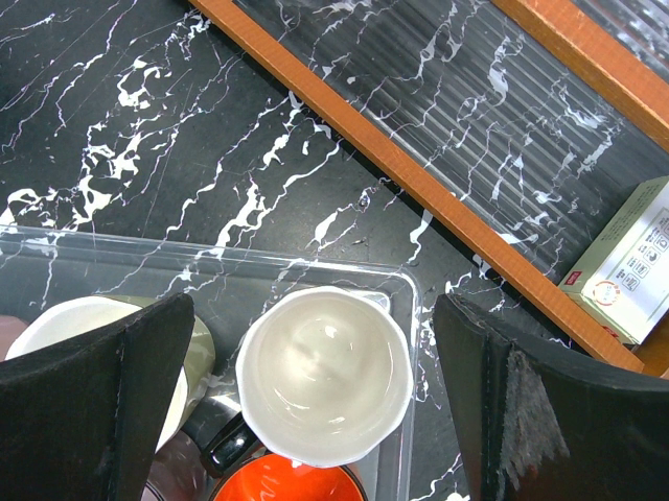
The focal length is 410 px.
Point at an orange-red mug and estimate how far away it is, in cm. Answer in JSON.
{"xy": [304, 483], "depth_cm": 25.8}
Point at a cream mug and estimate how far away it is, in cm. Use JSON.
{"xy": [78, 314], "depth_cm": 18.9}
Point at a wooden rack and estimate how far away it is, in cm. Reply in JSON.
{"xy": [418, 177], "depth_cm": 29.8}
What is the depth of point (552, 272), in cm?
32.1
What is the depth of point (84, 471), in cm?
8.1
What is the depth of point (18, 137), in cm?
30.8
